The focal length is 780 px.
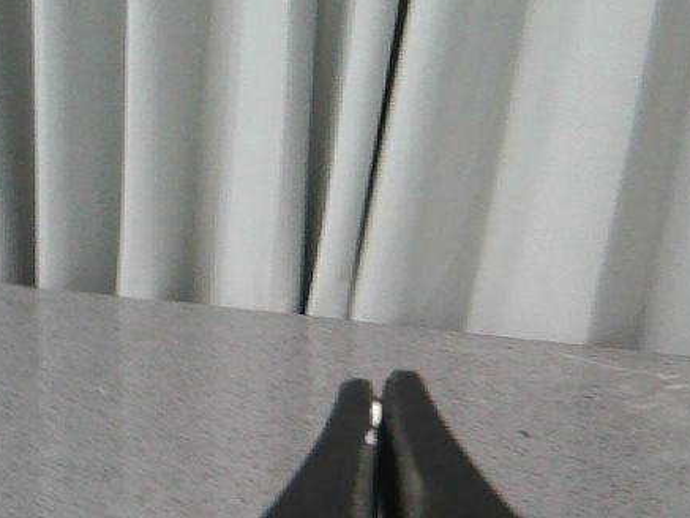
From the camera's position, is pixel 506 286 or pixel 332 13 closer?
pixel 332 13

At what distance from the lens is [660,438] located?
1.958ft

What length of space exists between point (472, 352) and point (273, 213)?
0.764ft

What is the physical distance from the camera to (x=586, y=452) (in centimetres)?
57.0

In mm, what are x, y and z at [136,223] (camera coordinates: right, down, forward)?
(-209, -36, 790)

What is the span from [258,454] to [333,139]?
325 millimetres

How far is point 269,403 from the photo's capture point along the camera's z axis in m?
0.612

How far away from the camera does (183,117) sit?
30.36 inches

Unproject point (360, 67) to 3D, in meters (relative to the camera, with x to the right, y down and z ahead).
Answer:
(0.014, -0.175, 0.703)

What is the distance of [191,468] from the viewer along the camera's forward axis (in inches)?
20.48

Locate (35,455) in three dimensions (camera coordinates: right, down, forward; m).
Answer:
(-0.201, 0.127, 0.525)

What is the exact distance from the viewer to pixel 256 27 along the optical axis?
714 millimetres

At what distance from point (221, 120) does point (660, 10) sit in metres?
0.416

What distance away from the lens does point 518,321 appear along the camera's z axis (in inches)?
30.86

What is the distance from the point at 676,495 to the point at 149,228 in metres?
0.532

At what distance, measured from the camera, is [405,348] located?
0.726m

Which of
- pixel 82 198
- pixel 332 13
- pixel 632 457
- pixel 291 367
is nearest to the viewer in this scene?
pixel 632 457

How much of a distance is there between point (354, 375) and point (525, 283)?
21.5 cm

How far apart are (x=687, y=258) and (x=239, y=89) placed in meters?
0.464

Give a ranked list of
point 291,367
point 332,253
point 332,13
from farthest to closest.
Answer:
point 332,253 > point 332,13 > point 291,367

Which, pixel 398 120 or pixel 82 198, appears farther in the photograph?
pixel 82 198

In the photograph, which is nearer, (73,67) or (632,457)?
(632,457)

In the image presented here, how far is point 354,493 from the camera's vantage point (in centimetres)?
8.2
